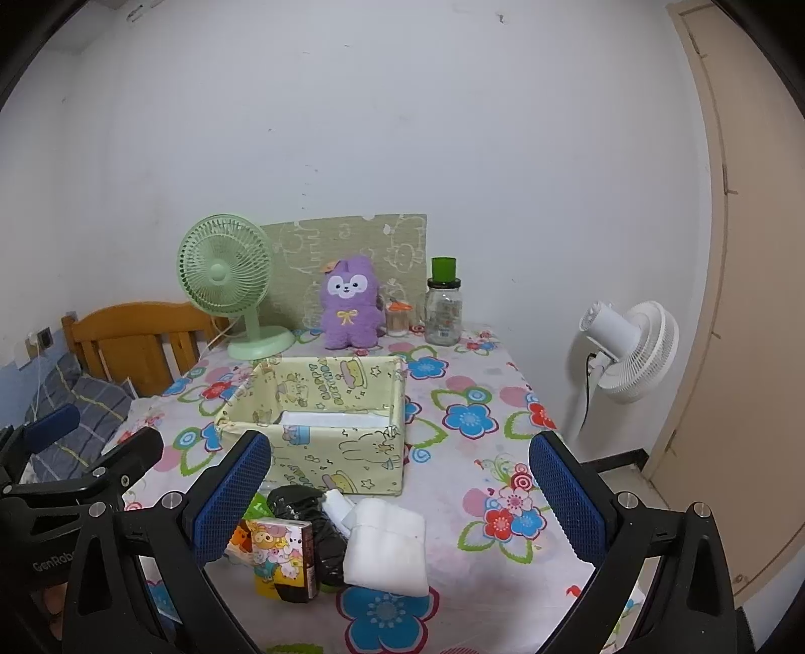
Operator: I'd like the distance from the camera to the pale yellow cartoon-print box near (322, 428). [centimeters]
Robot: 27.4 centimeters.
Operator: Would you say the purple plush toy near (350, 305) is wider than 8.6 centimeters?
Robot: Yes.
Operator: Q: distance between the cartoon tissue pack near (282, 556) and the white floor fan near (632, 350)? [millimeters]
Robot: 809 millimeters.
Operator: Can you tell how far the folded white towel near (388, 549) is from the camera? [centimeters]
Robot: 21.9 centimeters.
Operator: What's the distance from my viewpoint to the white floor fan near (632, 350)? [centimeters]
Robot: 61.6 centimeters.
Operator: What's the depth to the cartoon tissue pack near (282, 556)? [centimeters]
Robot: 19.6 centimeters.
